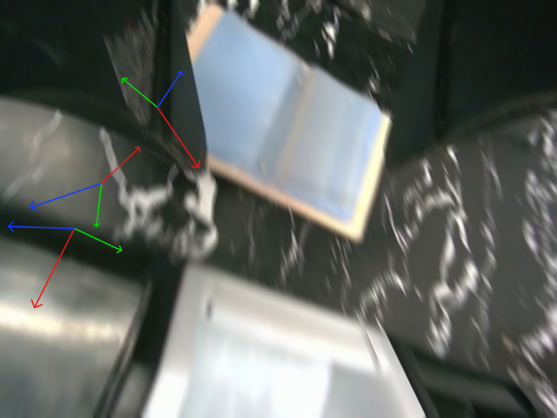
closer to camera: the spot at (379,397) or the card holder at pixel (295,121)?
Going with the spot at (379,397).
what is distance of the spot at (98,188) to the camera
About 0.183 m.
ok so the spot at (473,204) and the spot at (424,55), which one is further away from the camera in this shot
The farther one is the spot at (473,204).
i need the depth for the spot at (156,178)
It's 0.196 m away.
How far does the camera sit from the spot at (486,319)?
About 0.271 m.
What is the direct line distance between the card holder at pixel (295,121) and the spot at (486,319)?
Approximately 0.218 m.
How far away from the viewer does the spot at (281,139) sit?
The camera is 0.225 m from the spot at (281,139).
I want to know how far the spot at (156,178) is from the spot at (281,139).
About 0.083 m apart.
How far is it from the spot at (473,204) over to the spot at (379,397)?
Estimated: 0.198 m.
